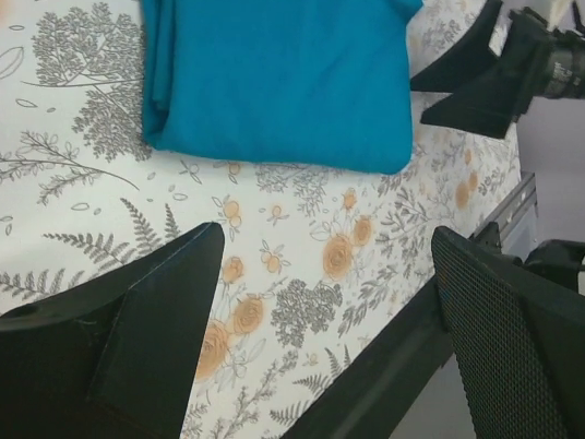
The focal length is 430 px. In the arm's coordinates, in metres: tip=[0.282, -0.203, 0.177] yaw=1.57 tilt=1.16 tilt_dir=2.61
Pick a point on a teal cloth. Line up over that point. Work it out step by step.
Teal cloth: at (276, 19)
Going straight down, the gripper lands at: (126, 215)
Error right in the image ≈ 0.096 m
Error up in the image ≈ 0.142 m
Image right, in the arm's axes = (cos(yaw), sin(yaw)) = (cos(1.57), sin(1.57)) = (0.001, 1.000)
Image up, in the arm's axes = (-sin(yaw), cos(yaw)) = (-1.000, 0.001)
Move = error right * image right + error up * image up = 0.096 * (0.001, 1.000) + 0.142 * (-1.000, 0.001) = (-0.142, 0.096) m
New position = tip + move = (0.282, -0.203) + (-0.142, 0.096) = (0.140, -0.107) m
Distance to move = sqrt((-0.142)^2 + 0.096^2) = 0.171 m
Lined up to begin with (within 0.02 m)? 0.171 >= 0.02, so no
